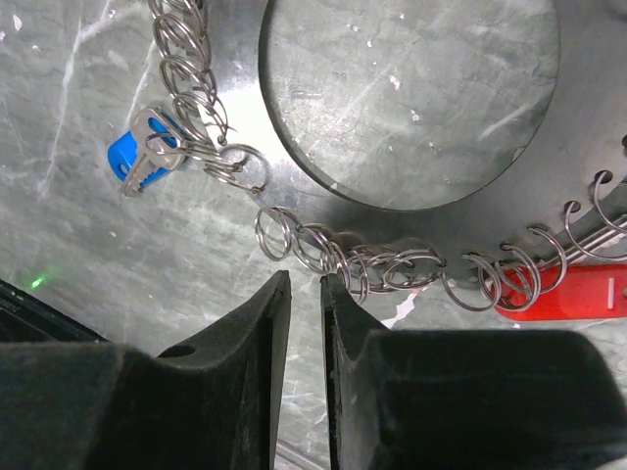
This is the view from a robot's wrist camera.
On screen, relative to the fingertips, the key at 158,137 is higher.
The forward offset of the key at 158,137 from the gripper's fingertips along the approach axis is 46 millimetres.
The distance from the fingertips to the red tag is 97 millimetres.
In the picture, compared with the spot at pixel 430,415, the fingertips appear higher.
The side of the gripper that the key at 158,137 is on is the left.
